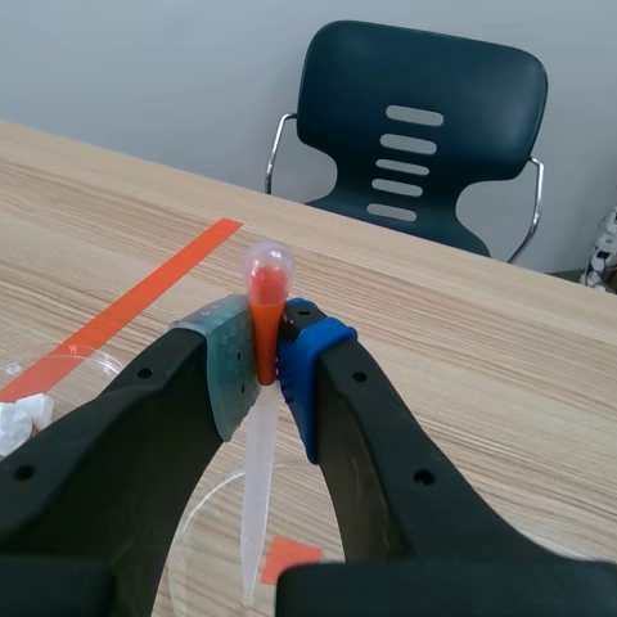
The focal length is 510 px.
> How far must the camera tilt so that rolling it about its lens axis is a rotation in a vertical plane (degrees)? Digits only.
38
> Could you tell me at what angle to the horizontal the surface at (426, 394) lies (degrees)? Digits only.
0
